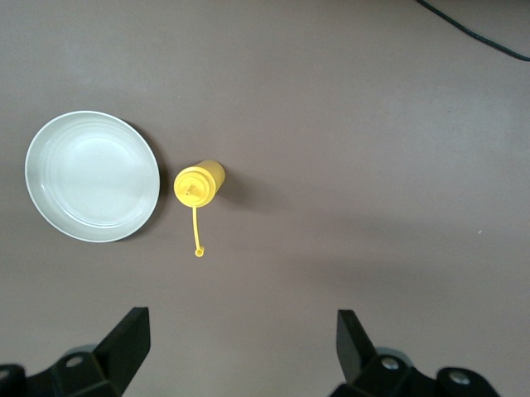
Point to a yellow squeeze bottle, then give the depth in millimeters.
(199, 184), 357 millimetres

